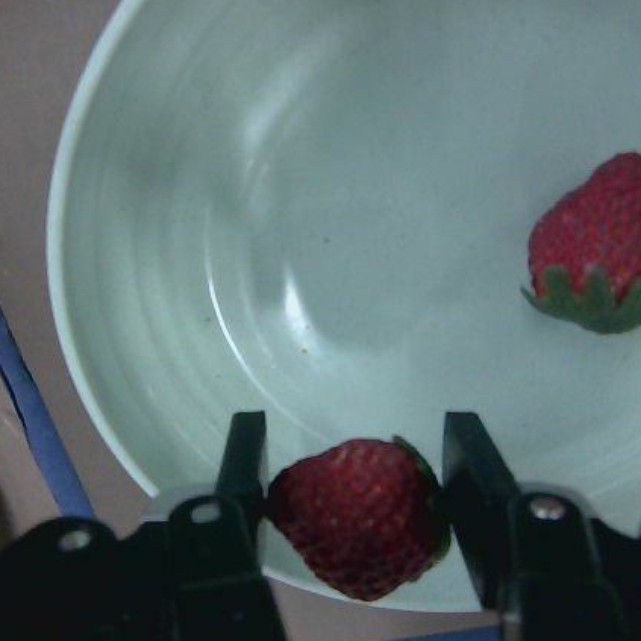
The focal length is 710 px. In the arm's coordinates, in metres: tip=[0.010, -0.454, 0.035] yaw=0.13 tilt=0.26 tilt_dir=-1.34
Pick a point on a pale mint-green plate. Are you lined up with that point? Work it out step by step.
Pale mint-green plate: at (331, 117)
Going straight down, the gripper lands at: (358, 452)
Offset right in the image: about -0.004 m
Offset up in the image: about 0.069 m
Image right, in the arm's axes = (cos(yaw), sin(yaw)) = (cos(0.13), sin(0.13)) = (0.992, 0.130)
Image up, in the arm's axes = (-sin(yaw), cos(yaw)) = (-0.130, 0.992)
Move = offset right * image right + offset up * image up = -0.004 * (0.992, 0.130) + 0.069 * (-0.130, 0.992) = (-0.013, 0.068) m
Target = tip + move = (0.010, -0.454) + (-0.013, 0.068) = (-0.003, -0.386) m
Length of the move = sqrt((-0.013)^2 + 0.068^2) = 0.069 m
Lined up (within 0.02 m)? 0.069 >= 0.02, so no
